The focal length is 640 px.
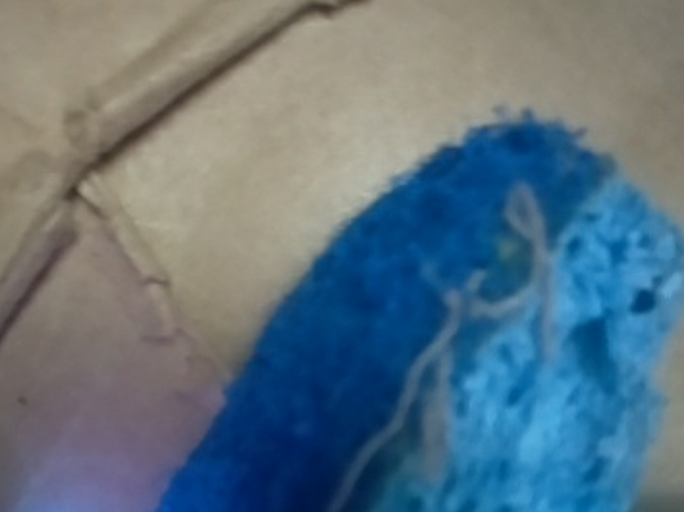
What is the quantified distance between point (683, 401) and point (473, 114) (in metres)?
0.039

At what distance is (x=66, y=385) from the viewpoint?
0.060 m

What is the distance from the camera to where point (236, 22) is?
0.068m

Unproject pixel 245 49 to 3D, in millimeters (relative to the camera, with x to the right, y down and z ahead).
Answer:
(-10, -22, 68)

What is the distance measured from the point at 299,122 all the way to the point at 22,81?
0.029 meters

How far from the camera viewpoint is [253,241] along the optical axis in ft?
0.218

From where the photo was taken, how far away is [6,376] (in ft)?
0.193

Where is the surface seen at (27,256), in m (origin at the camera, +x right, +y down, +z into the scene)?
(-0.031, 0.000, 0.061)

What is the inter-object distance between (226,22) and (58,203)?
0.083 ft

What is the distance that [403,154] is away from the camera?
2.78 inches

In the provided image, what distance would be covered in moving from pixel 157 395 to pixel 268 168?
2.6cm

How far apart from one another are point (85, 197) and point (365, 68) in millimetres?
32

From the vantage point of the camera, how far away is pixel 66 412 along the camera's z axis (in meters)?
0.060

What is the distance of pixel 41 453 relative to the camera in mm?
59

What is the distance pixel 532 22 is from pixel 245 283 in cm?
4.3

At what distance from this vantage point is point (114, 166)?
0.064 meters

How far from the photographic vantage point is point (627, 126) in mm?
76

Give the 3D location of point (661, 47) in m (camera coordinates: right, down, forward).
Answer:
(0.036, -0.023, 0.077)
